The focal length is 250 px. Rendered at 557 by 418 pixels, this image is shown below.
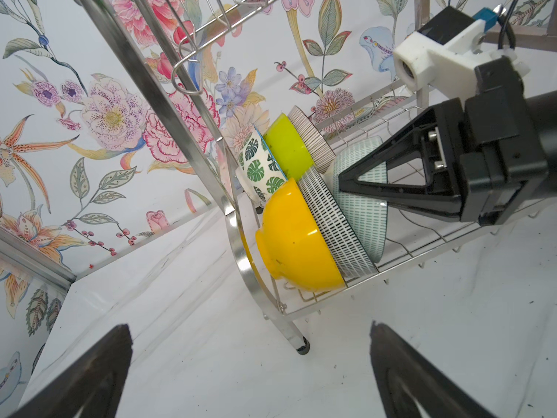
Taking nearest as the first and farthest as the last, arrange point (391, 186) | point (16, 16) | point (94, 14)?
point (94, 14), point (391, 186), point (16, 16)

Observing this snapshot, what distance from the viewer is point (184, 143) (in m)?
0.183

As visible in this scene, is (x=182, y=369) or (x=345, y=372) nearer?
(x=345, y=372)

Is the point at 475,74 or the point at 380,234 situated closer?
the point at 475,74

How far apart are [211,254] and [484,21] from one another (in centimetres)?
41.0

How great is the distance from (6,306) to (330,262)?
654 millimetres

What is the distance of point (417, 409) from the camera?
0.285ft

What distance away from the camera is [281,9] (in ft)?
1.323

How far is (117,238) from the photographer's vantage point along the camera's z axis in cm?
55.6

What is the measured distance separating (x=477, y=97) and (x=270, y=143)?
0.204 m

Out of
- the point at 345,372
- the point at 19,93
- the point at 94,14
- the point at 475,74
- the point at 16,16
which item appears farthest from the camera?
the point at 19,93

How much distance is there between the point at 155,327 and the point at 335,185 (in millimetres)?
342

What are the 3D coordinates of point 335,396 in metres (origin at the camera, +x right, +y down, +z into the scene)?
(0.053, 0.166, 0.251)

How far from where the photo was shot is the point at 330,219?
0.676ft

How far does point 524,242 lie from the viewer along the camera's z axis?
0.928 ft

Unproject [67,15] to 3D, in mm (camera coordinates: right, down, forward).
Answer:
(-310, -267, 323)

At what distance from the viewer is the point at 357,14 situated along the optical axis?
44.3 centimetres

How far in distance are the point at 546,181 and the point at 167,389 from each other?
15.58 inches

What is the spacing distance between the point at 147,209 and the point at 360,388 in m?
0.497

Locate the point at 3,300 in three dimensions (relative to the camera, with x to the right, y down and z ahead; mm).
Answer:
(-555, 173, 447)

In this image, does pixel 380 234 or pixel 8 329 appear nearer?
pixel 380 234

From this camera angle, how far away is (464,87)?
17.6 cm

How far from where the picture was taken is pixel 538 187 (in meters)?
0.151
